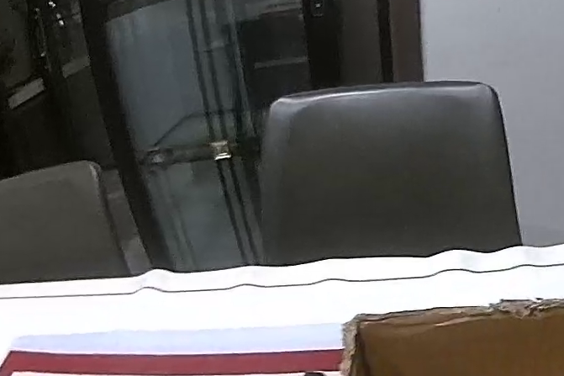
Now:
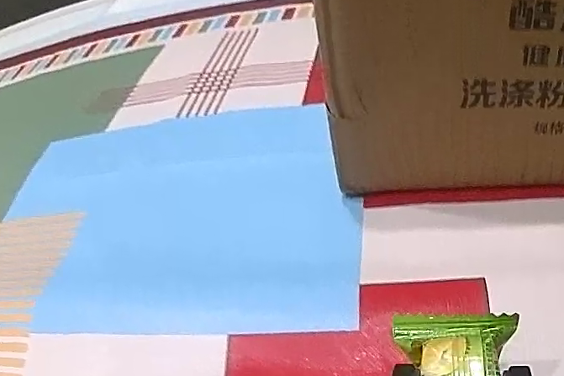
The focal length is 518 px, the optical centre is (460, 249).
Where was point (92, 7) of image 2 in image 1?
[111, 296]
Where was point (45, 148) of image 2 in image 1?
out of view
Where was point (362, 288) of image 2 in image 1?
out of view
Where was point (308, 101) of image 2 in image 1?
out of view
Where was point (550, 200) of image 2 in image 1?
out of view
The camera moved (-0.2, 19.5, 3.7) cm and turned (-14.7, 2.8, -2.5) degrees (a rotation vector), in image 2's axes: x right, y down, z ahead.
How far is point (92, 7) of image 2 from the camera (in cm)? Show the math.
In image 1: (111, 296)
Lens distortion: too large to triangulate
Depth ≈ 44.2 cm
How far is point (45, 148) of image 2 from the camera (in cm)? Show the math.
In image 1: out of view, so can't triangulate
Depth ≈ 25.7 cm
